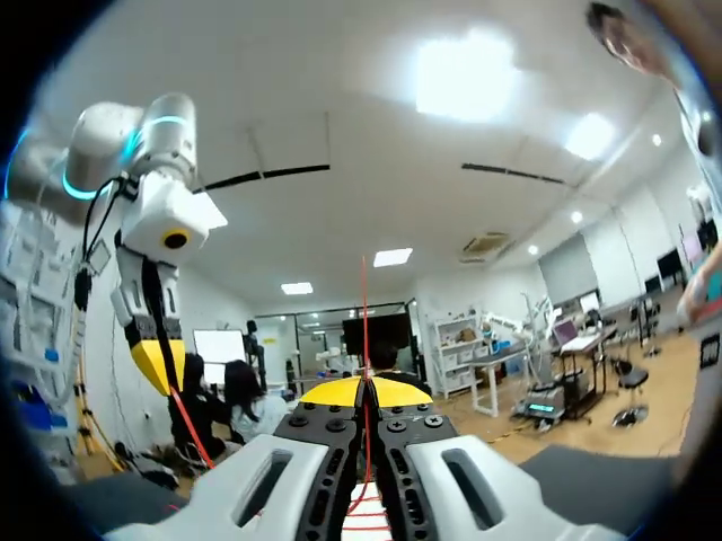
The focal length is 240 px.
Could you work out the distance between the spot at pixel (518,112) and the spot at pixel (333,273)?
A. 3.74 metres B. 1.78 metres
A.

Check if the spot at pixel (333,273) is closer to camera than the spot at pixel (518,112).
A. No B. Yes
A.

which is nearer, the spot at pixel (524,336) or the spot at pixel (451,142)
A. the spot at pixel (451,142) B. the spot at pixel (524,336)
A.

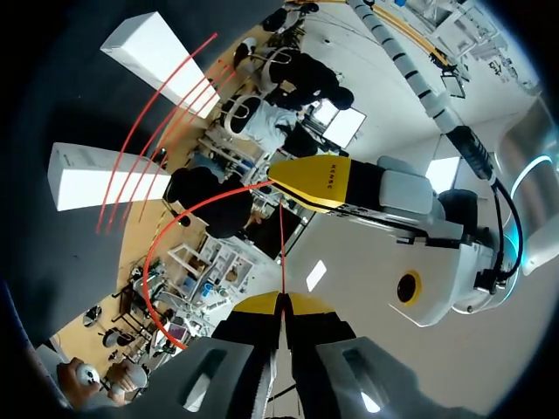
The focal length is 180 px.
Could you work out the distance between the spot at pixel (329,79) and the spot at pixel (404,111)?
A. 0.44 metres B. 0.95 metres C. 2.05 metres
C.

Check if the spot at pixel (329,79) is closer to camera than the spot at pixel (404,111).
A. No B. Yes
B.

which is nearer, the spot at pixel (434,163) or the spot at pixel (294,281)
A. the spot at pixel (434,163) B. the spot at pixel (294,281)
A.

